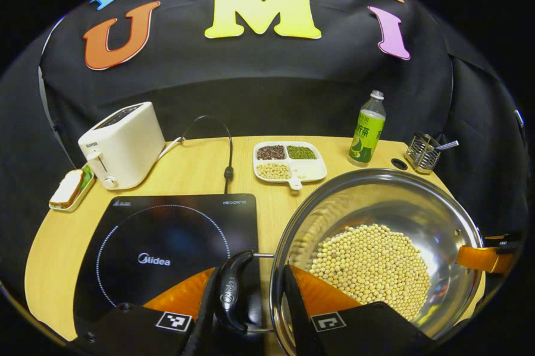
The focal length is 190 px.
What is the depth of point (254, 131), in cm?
56.8
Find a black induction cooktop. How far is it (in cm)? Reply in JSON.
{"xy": [165, 237], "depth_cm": 22.6}
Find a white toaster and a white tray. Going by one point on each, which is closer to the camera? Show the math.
White toaster: at (122, 143), depth ≈ 29.7 cm
White tray: at (307, 170), depth ≈ 38.3 cm
Depths: 29.7 < 38.3
Answer: white toaster
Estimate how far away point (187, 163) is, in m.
0.437
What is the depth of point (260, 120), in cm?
54.3
